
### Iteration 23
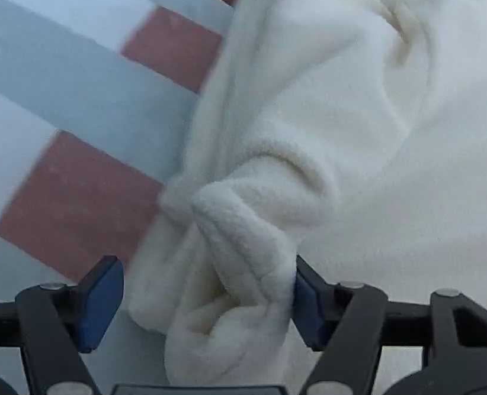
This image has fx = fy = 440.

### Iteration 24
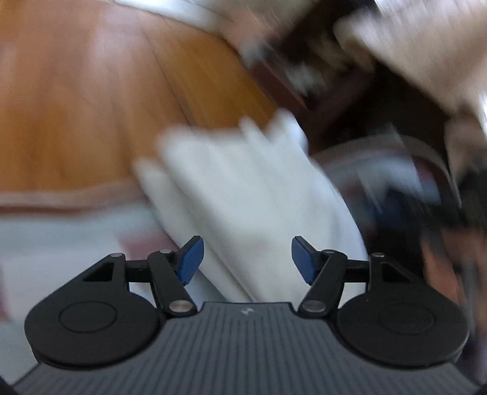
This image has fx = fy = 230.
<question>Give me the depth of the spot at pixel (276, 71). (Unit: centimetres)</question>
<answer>approximately 71.2 cm</answer>
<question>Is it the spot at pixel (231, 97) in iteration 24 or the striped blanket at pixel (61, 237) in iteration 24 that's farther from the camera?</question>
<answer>the spot at pixel (231, 97) in iteration 24</answer>
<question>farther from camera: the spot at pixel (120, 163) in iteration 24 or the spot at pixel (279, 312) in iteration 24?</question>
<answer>the spot at pixel (120, 163) in iteration 24</answer>
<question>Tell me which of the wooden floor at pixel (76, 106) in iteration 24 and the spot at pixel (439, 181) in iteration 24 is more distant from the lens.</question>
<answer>the spot at pixel (439, 181) in iteration 24</answer>
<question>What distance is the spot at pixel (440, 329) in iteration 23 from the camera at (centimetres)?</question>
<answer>approximately 8.2 cm</answer>
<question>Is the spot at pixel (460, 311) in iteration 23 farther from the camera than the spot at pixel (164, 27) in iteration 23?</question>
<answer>no</answer>
